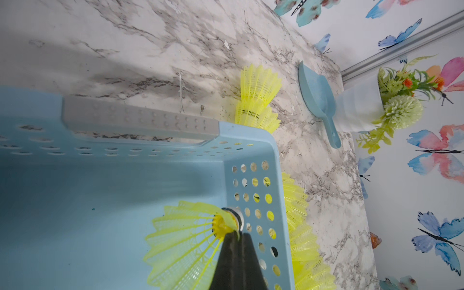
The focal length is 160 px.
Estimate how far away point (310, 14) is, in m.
0.377
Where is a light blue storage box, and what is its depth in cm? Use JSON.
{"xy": [86, 190], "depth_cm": 12.7}
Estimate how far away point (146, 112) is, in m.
0.088
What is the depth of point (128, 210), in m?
0.142
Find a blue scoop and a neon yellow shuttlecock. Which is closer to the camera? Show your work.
Blue scoop: at (321, 92), depth ≈ 43.9 cm
Neon yellow shuttlecock: at (260, 83), depth ≈ 22.0 cm
Comparison: 22.0 < 43.9
Closer: neon yellow shuttlecock
